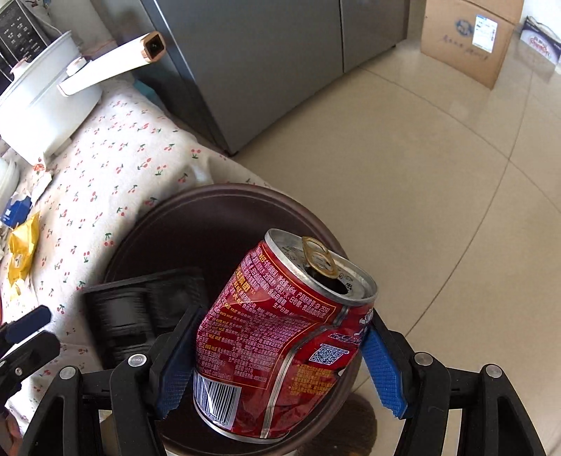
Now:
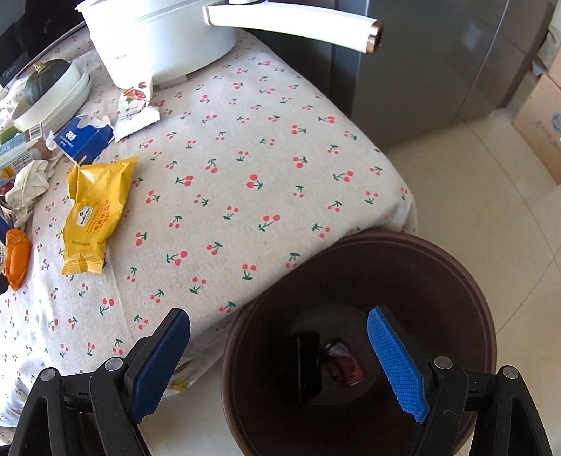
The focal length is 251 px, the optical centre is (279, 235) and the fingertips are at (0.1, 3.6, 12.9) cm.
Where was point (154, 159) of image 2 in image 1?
[51, 207]
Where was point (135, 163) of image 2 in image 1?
[39, 215]
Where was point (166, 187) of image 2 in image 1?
[55, 223]
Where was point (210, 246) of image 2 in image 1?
[71, 249]
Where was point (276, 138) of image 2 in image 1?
[109, 159]
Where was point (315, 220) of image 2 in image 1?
[119, 205]
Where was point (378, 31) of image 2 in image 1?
[147, 44]
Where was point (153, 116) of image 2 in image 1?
[48, 178]
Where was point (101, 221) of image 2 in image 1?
[25, 259]
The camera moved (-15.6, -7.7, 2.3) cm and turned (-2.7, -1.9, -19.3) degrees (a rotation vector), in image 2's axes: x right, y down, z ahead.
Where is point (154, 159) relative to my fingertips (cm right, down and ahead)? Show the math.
In image 1: (51, 207)
Lens distortion: too large to triangulate
Depth ≈ 23.0 cm
Right of the camera ≈ -13.0 cm
Down from the camera ≈ -8.0 cm
Offset = (right, down, depth) - fingertips = (-13.0, -8.0, 23.0) - (0.1, 3.6, 12.9) = (-13.1, -11.6, 10.1) cm
Between the fingers? no
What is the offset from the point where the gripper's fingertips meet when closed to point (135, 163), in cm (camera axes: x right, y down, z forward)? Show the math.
In image 1: (39, 215)
Lens distortion: too large to triangulate
Depth ≈ 21.2 cm
Right of the camera ≈ -14.2 cm
Down from the camera ≈ -7.1 cm
Offset = (right, down, depth) - fingertips = (-14.2, -7.1, 21.2) - (0.1, 3.6, 12.9) = (-14.3, -10.7, 8.3) cm
Between the fingers? no
